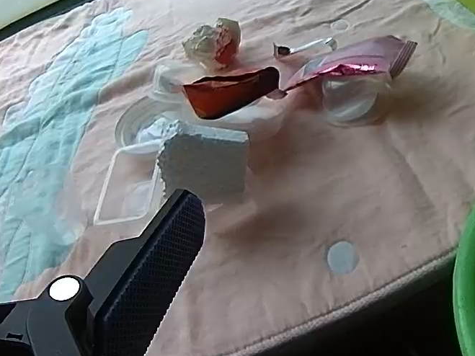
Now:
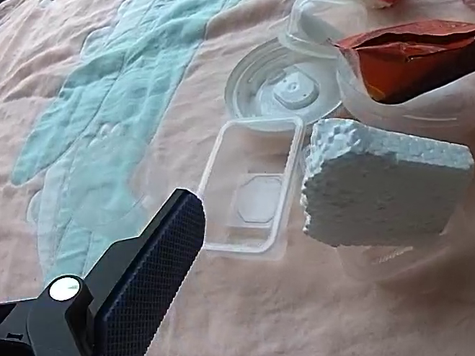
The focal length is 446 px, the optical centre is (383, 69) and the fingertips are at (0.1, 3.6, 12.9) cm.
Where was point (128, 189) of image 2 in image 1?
[54, 210]
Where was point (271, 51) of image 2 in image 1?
[144, 105]
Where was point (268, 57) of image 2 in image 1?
[143, 110]
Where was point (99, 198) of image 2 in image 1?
[33, 220]
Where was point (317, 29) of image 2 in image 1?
[171, 84]
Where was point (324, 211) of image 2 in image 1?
[170, 177]
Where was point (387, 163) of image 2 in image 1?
[197, 141]
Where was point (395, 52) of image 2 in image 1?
[207, 86]
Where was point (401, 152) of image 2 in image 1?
[204, 134]
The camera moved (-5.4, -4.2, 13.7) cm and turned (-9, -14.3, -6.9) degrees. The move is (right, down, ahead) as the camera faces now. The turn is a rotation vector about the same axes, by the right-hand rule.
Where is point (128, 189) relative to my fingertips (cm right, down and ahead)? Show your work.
Match in image 1: (54, 210)
Lens distortion: too large to triangulate
Depth by eye ≈ 26.7 cm
Right of the camera ≈ -17.8 cm
Down from the camera ≈ 8.4 cm
Offset = (right, down, depth) - fingertips = (-17.8, 8.4, 26.7) - (0.1, 3.6, 12.9) = (-17.9, 4.8, 13.8) cm
Between the fingers? no
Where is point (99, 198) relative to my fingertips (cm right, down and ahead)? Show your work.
Match in image 1: (33, 220)
Lens distortion: too large to triangulate
Depth by eye ≈ 26.5 cm
Right of the camera ≈ -20.5 cm
Down from the camera ≈ 9.4 cm
Offset = (right, down, depth) - fingertips = (-20.5, 9.4, 26.5) - (0.1, 3.6, 12.9) = (-20.6, 5.8, 13.6) cm
Between the fingers? no
